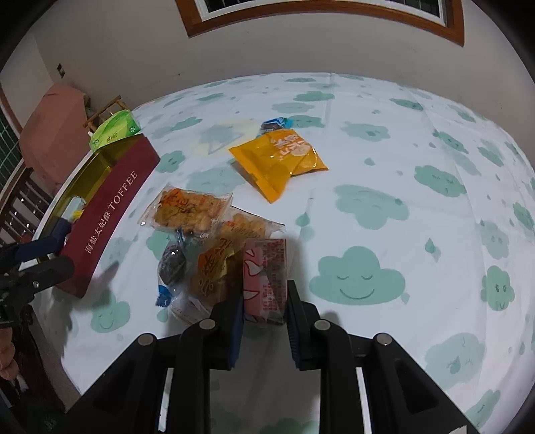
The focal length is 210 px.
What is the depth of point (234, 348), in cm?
7.2
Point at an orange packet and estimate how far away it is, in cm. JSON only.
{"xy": [272, 157], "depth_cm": 17.5}
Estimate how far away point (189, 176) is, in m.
0.228
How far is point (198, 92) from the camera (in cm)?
43.9
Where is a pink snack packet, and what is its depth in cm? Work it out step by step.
Location: (264, 256)
Opposite edges: (243, 281), (286, 281)
Apparent size = 286 - 243 = 43 px
Real size ≈ 2.2 cm
Depth = focal length × real size / apparent size = 210 × 2.2 / 43 = 10.7 cm
